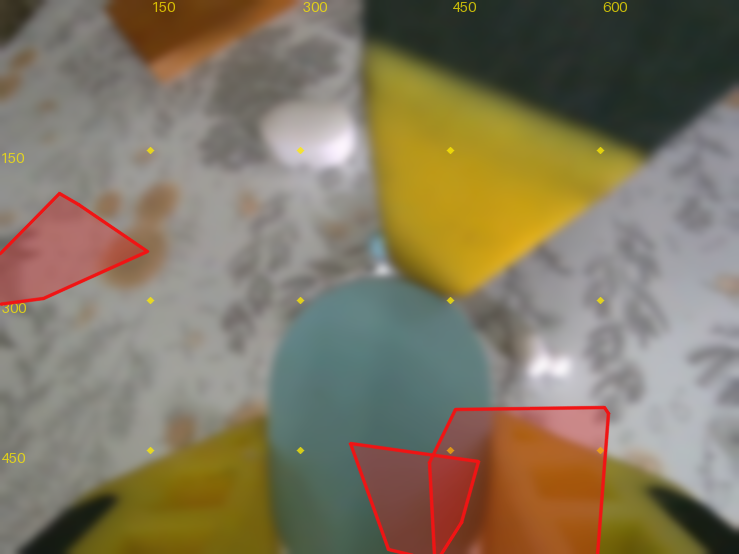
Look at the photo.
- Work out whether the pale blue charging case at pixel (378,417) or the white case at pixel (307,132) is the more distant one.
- The white case, it's more distant.
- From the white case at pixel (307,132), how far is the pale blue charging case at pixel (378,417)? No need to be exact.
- Just about 23cm.
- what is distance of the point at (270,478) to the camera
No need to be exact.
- About 8cm from the camera.
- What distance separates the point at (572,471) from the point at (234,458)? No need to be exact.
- Around 5cm, point to point.
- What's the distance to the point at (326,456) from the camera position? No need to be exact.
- Around 7cm.
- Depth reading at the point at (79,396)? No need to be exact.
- Estimated at 24cm.
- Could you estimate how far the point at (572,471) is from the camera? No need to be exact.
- About 7cm from the camera.
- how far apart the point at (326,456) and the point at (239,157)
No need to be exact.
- Straight line: 27cm.
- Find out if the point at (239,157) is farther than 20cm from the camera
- yes
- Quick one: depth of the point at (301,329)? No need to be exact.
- Roughly 8cm.
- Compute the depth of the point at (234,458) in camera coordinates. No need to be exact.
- The camera is 7cm from the point at (234,458).
